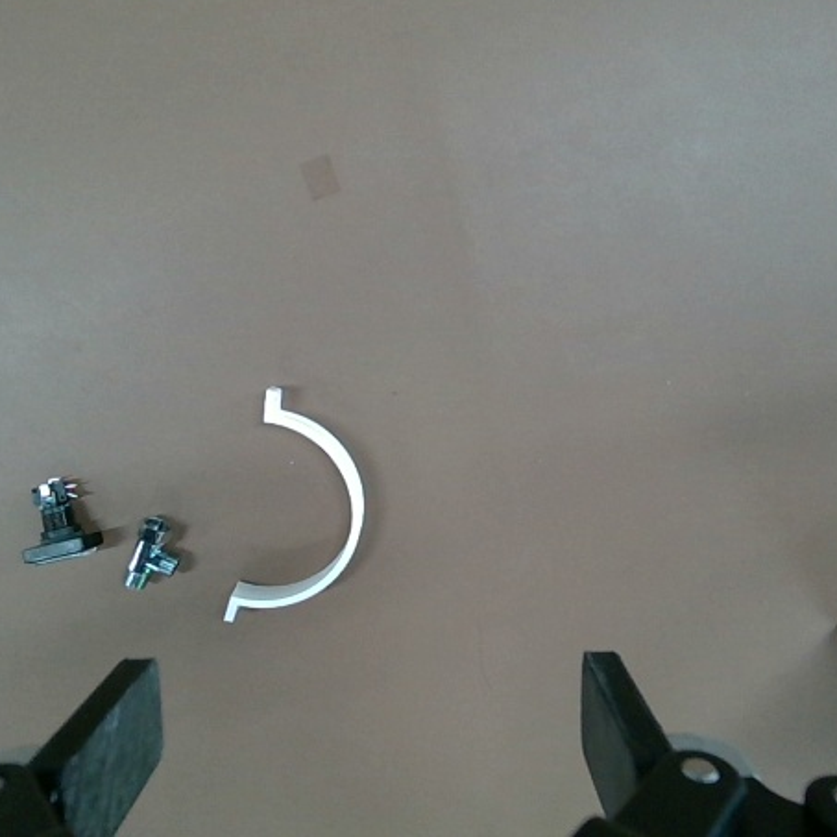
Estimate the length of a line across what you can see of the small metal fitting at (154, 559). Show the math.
Real size ≈ 5.2 cm
Endpoints: (147, 582), (167, 523)
Size in the image = √((167 − 147)² + (582 − 523)²) = 62 px
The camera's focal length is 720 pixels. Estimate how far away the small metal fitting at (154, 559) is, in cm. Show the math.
Depth = focal length × real size ÷ size in the image = 720 × 5.2 ÷ 62 = 60.4 cm
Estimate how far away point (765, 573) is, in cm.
58.6
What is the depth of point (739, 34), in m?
0.525
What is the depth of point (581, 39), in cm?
52.6
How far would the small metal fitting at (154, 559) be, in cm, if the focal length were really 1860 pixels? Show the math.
Depth = focal length × real size ÷ size in the image = 1860 × 5.2 ÷ 62 = 156.0 cm
